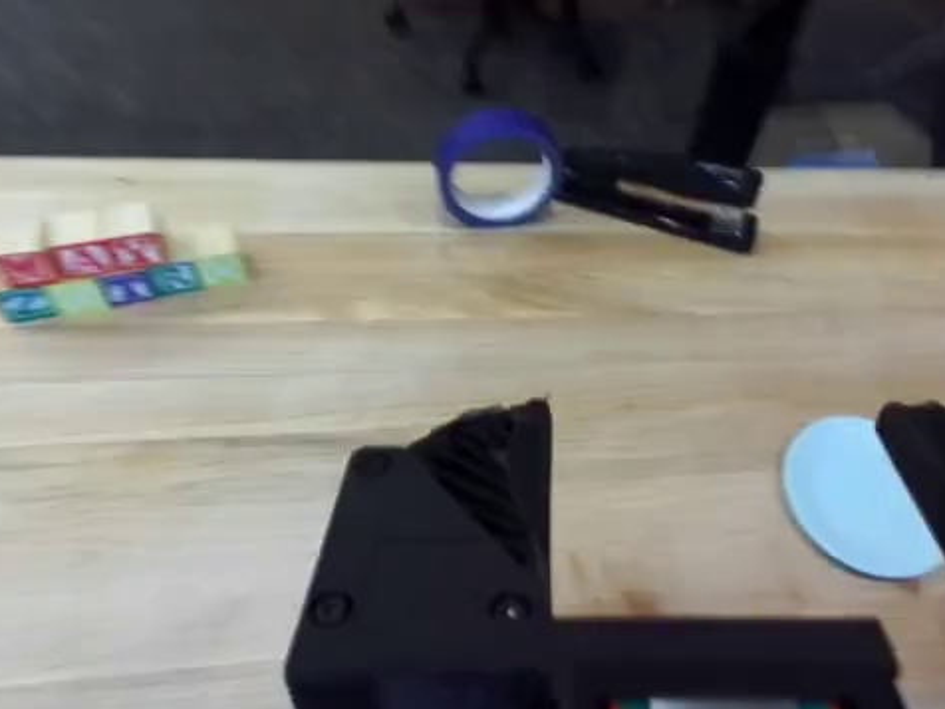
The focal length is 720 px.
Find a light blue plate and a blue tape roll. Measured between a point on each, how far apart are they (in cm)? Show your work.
Light blue plate: pixel (850, 505), depth ~ 46.8 cm
Blue tape roll: pixel (493, 126), depth ~ 52.7 cm
Difference across the image ~ 35.5 cm
Depth difference = 52.7 - 46.8 = 5.9 cm
Straight-line distance = sqrt(difference across the image**2 + depth difference**2) = sqrt(35.5**2 + 5.9**2) = 36.0 cm
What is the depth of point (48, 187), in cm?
56.6
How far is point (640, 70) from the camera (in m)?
2.534
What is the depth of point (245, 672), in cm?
37.4
